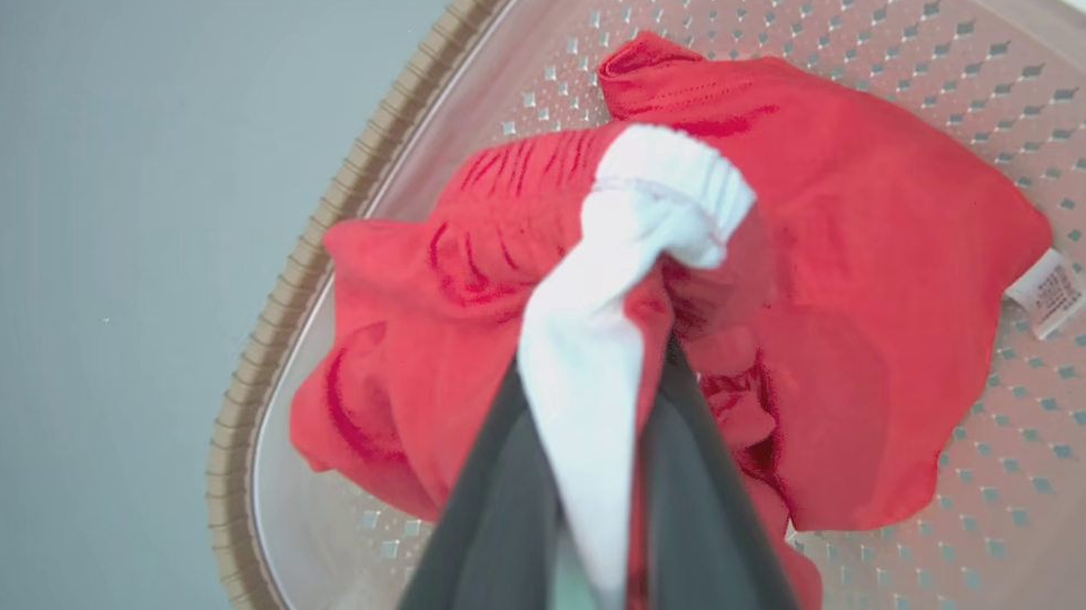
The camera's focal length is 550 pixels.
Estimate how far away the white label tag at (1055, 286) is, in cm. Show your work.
Real span ≈ 2.5 cm
Edge pixels: (1024, 313), (1073, 272)
Span in the image = √((1073 − 1024)² + (313 − 272)²) = 64 px
Distance = focal length × real span / span in the image = 550 × 2.5 / 64 = 21.5 cm
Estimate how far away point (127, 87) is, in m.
0.381
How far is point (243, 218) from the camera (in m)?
0.360
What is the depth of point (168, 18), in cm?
37.5
